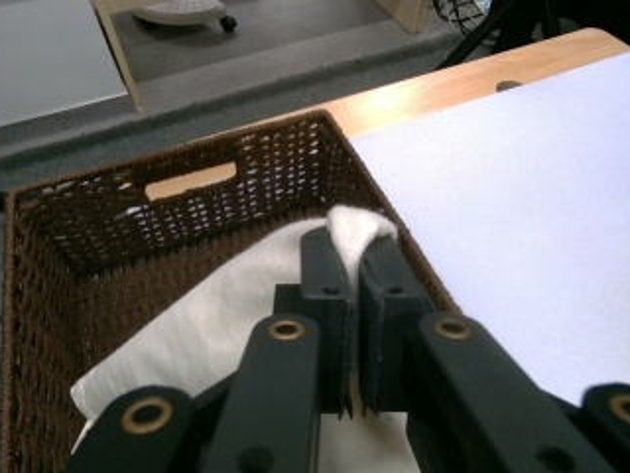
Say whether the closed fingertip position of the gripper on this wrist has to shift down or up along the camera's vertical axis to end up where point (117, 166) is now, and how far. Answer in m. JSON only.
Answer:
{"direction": "up", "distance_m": 0.061}

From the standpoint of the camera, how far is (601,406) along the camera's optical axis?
59mm

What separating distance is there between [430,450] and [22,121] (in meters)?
1.60

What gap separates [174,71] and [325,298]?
5.564 ft

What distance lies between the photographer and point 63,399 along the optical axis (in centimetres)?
28.4

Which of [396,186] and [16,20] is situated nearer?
[396,186]

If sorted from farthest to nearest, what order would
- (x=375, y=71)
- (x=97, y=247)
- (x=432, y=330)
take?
(x=375, y=71)
(x=97, y=247)
(x=432, y=330)

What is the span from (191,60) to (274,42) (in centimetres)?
33.6

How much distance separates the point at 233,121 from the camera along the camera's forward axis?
1436mm

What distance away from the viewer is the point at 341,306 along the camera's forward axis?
7.8cm

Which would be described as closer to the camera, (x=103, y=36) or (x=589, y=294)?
(x=589, y=294)

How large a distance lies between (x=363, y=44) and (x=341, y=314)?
5.942 feet

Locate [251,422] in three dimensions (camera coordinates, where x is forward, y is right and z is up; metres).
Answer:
(0.052, -0.008, -0.023)

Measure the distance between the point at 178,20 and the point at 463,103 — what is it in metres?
1.46

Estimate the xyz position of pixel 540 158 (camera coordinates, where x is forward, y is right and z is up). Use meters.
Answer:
(0.513, 0.265, 0.092)

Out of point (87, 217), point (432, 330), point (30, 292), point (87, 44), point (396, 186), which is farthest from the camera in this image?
point (87, 44)

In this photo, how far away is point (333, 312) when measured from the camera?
7.8 cm

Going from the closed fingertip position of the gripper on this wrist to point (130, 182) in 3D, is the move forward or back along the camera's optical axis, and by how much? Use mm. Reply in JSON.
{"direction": "forward", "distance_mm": 227}

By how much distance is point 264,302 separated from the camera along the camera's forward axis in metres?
0.12

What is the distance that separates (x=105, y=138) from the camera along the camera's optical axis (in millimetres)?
1361

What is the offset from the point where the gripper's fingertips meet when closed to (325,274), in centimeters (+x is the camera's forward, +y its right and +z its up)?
(-2.7, -0.3, -0.1)

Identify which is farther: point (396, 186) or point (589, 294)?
point (396, 186)

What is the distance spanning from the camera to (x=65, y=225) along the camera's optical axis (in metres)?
0.34

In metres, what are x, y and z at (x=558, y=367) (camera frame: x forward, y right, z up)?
(0.365, 0.203, -0.110)

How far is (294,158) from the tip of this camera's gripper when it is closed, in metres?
0.29

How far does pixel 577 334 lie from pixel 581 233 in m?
0.12

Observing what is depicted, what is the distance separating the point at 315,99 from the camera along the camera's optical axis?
1.51m
